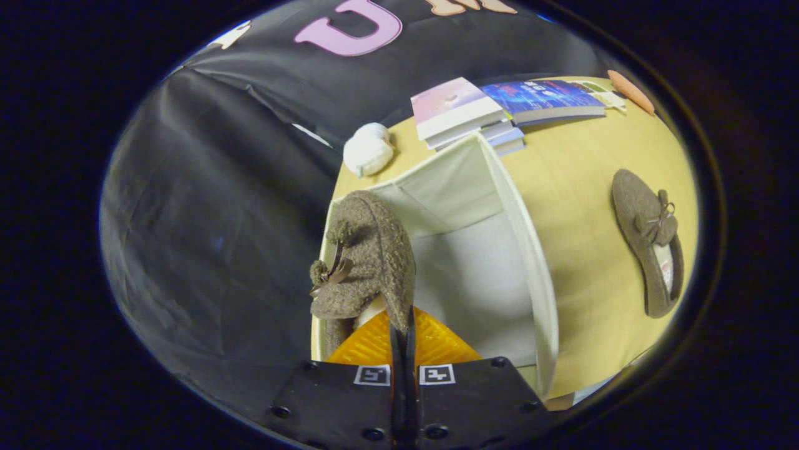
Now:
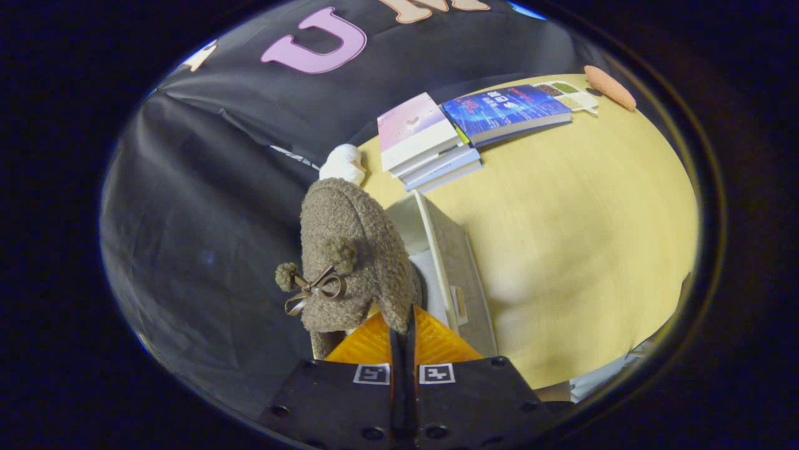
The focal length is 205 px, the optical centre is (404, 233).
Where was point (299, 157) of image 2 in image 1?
[321, 138]
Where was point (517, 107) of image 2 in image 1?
[556, 95]
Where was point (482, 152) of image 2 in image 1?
[524, 133]
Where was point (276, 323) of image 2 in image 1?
[274, 309]
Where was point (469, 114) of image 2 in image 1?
[510, 96]
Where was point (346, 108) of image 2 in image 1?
[376, 90]
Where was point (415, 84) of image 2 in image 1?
[447, 74]
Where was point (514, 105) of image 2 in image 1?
[553, 94]
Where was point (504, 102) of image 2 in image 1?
[542, 90]
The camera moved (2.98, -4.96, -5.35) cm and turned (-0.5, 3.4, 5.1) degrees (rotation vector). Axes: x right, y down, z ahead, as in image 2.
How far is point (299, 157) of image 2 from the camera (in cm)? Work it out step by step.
Match in image 1: (321, 138)
Lens distortion: too large to triangulate
Depth by eye ≈ 76.2 cm
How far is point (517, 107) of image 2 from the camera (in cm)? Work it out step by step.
Match in image 1: (556, 95)
Lens distortion: too large to triangulate
Depth by eye ≈ 29.3 cm
